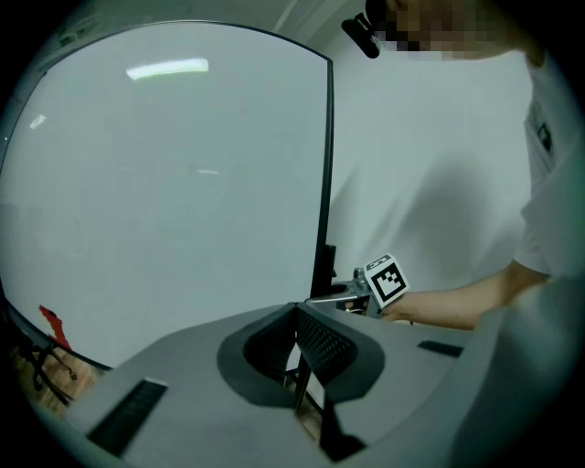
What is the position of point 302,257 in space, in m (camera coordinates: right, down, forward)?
(0.017, 0.048, 0.272)

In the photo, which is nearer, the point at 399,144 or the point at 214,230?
the point at 214,230

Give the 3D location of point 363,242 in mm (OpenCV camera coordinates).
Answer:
(303, 41, 563)

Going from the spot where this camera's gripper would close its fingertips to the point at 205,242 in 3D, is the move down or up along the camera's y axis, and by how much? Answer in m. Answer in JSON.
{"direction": "up", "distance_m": 0.038}

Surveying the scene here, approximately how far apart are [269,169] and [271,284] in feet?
0.706

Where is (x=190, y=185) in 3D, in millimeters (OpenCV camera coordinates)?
(-161, -76, 180)

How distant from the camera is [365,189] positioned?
1.859ft

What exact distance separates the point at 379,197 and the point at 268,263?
0.520m

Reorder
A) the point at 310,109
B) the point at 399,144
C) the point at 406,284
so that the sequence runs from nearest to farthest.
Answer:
the point at 406,284, the point at 310,109, the point at 399,144

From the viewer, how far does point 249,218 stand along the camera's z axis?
0.226 metres

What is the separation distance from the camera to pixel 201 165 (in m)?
0.182

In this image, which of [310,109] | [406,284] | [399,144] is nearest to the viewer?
[406,284]

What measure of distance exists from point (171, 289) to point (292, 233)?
0.794 feet

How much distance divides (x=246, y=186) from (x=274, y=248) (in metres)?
0.120

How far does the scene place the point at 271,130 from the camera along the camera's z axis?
218mm

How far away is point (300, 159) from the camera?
24.9 centimetres

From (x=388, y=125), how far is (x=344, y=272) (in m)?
0.723

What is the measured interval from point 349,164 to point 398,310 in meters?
0.670

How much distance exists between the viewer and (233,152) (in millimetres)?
199

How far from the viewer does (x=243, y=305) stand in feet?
0.785

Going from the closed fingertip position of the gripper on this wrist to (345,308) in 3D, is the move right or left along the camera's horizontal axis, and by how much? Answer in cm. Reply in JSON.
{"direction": "right", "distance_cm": 9.1}

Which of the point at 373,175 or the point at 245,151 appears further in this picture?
the point at 373,175

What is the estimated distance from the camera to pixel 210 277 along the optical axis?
0.210 m

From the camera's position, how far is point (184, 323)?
0.635 feet

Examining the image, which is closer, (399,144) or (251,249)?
(251,249)

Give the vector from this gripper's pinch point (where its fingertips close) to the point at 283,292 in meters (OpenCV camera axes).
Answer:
(-0.028, 0.067, 0.159)

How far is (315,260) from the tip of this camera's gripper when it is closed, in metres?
0.163
